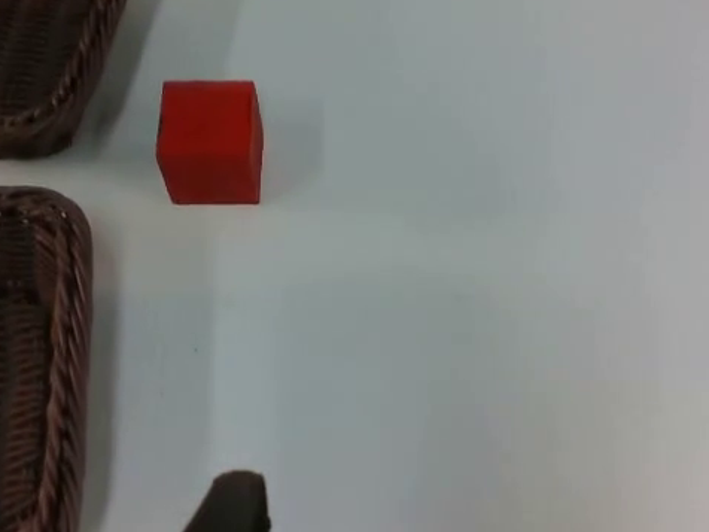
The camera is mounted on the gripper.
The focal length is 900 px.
Operator: Which is more close to camera, the spot at pixel 626,386 or the spot at pixel 179,30? Return JSON.
Robot: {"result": "spot at pixel 626,386"}
Operator: How far is the spot at pixel 215,201 from where the picture was taken (inches)? Return JSON.
Robot: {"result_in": 19.7}
Operator: The spot at pixel 170,145 is how far from the camera (inches)? Return JSON.
Robot: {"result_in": 18.2}
Operator: Give the depth of the spot at pixel 487,434 relative to the camera. Give it in inches. Return JSON.
Robot: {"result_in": 17.3}
Operator: At what distance from the camera does the spot at pixel 206,340 appear (inches)? Return JSON.
Robot: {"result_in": 18.3}
Operator: Give an estimate of the distance between the spot at pixel 170,145 and the spot at pixel 480,136. Give it in inches. Return JSON.
Robot: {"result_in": 6.9}
Operator: Let me know the depth of the spot at pixel 480,136. Give it in inches. Return JSON.
Robot: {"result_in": 20.5}
